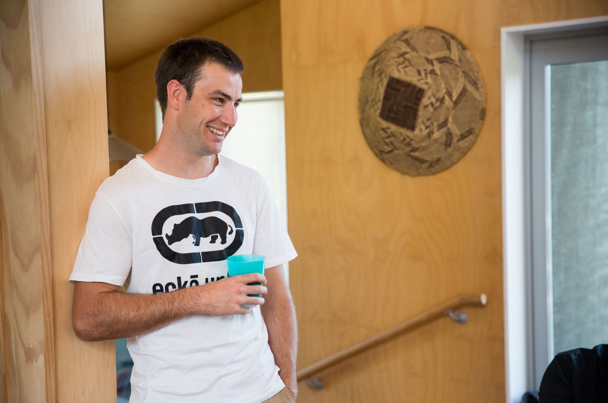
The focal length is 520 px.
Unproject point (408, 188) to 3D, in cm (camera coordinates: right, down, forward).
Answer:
(54, -7, 268)

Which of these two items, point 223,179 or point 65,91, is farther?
point 223,179

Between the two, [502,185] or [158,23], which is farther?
[158,23]

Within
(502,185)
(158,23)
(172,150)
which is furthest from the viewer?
(158,23)

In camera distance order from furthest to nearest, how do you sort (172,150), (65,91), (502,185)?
(502,185), (172,150), (65,91)

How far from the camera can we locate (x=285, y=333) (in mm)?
1711

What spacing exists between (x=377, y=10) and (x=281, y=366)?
1.89 metres

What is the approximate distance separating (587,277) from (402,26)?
1542 mm

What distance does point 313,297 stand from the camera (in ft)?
9.82

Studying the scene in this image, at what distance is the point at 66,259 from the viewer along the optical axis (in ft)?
4.15

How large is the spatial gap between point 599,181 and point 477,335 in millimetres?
949

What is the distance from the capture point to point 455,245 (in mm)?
2594

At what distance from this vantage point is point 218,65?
1.51 meters

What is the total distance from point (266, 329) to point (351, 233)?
4.24 ft

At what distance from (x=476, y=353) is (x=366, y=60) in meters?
1.60

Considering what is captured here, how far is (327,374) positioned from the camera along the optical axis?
2998mm

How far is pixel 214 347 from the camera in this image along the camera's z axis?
4.65 ft

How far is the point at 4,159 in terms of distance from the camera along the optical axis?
1208 mm

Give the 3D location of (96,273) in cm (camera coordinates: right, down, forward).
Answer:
(-51, 18, 127)

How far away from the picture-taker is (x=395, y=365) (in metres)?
2.79

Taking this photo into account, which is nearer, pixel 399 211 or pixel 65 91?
pixel 65 91

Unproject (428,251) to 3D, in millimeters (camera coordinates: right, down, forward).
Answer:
(636, 256, 2664)

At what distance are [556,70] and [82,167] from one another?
2.25 meters
